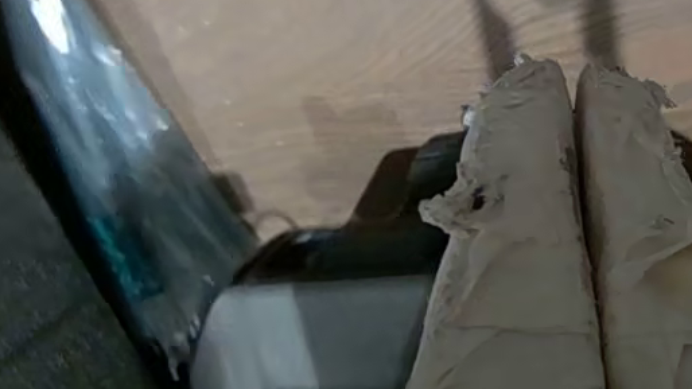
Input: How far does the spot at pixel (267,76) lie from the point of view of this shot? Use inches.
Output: around 34.6 inches
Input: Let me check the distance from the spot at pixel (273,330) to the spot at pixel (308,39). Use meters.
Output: around 0.301 meters
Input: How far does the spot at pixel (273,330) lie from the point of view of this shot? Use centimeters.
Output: around 66.5 centimeters
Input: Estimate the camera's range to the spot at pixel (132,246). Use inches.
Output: around 38.8 inches
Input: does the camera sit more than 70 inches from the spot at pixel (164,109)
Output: nope
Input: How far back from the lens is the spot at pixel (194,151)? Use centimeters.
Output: around 97.9 centimeters
